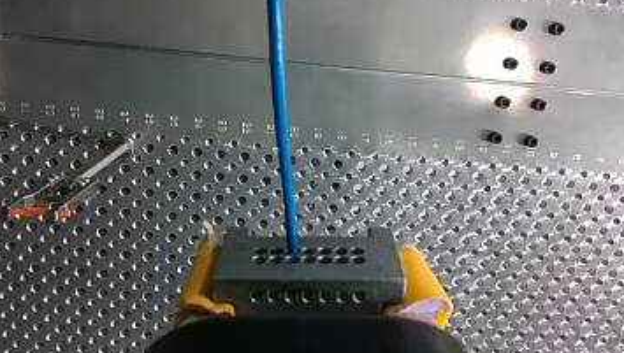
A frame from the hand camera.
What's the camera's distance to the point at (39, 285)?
47.4 centimeters
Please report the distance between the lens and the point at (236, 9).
41.3 centimeters
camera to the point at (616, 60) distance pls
43.3 centimeters
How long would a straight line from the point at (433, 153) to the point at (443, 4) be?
11.9 centimeters
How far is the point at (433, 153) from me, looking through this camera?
45.1 centimeters
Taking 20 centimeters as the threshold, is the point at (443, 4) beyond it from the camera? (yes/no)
yes
